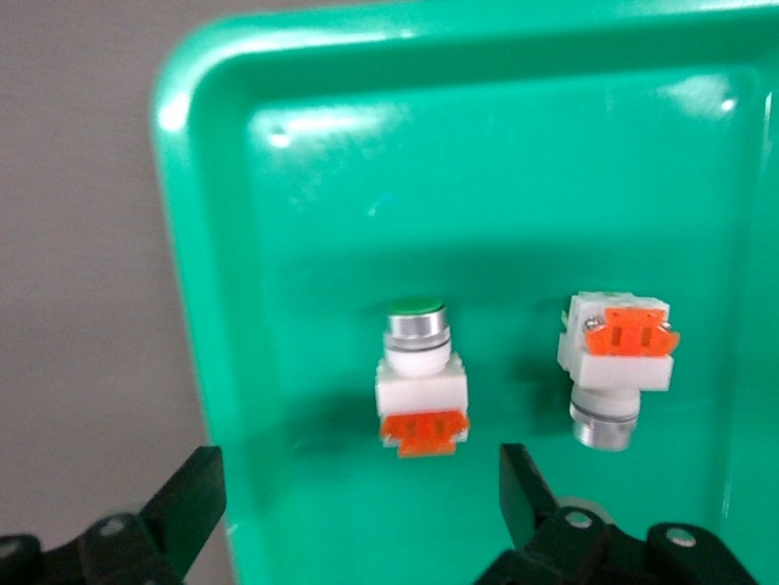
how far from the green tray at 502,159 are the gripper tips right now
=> The gap is 13.6 centimetres.
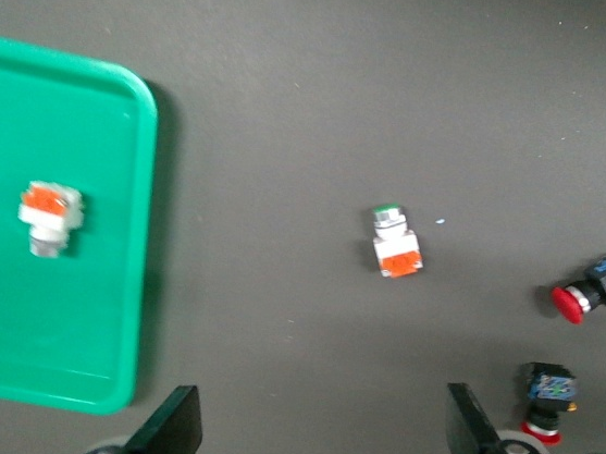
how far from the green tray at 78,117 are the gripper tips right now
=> The gap is 36.3 centimetres.
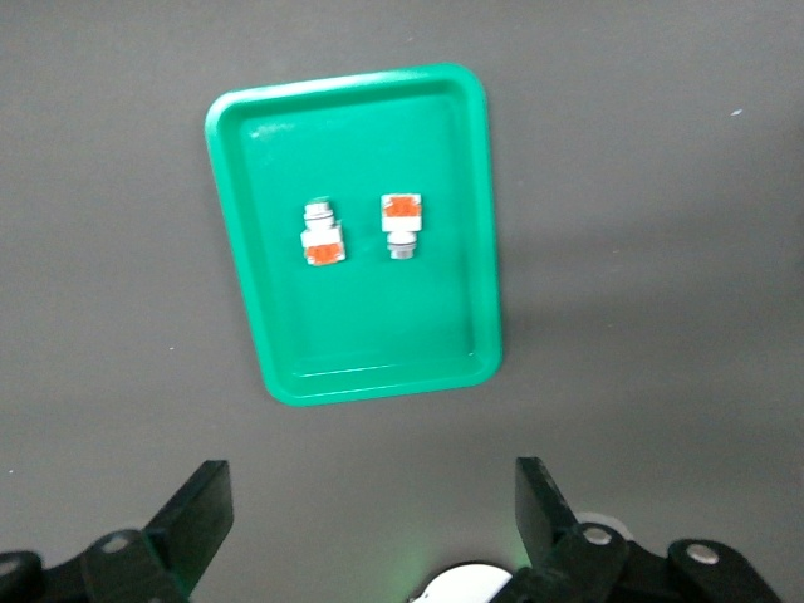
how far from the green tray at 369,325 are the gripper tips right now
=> The gap is 38.9 centimetres.
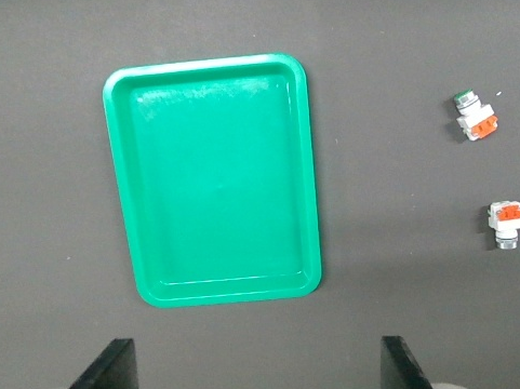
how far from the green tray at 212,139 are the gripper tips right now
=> The gap is 44.8 centimetres.
